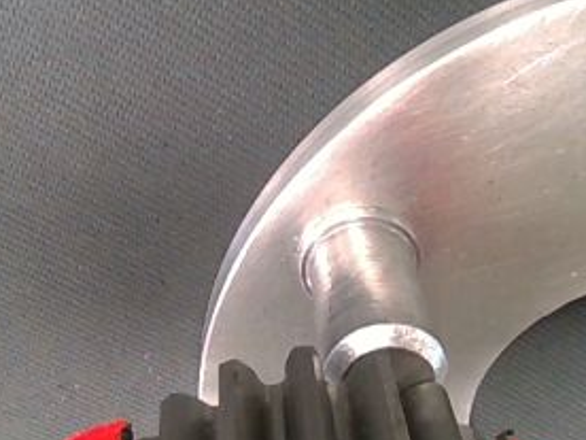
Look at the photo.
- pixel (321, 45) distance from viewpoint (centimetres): 11.0
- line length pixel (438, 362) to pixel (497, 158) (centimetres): 3.1
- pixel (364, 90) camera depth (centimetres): 11.2
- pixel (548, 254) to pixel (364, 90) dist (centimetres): 3.6
